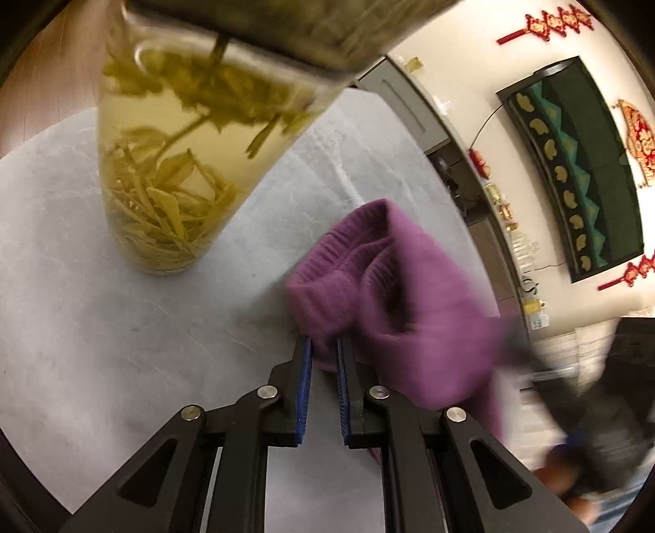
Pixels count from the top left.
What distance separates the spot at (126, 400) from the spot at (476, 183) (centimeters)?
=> around 154.6 cm
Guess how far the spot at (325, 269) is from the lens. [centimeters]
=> around 15.2 cm
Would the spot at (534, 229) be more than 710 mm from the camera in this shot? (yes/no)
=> yes
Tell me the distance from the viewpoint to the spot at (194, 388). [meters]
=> around 0.091 m
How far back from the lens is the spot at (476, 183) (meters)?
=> around 1.154 m
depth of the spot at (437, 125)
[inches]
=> around 40.0 in
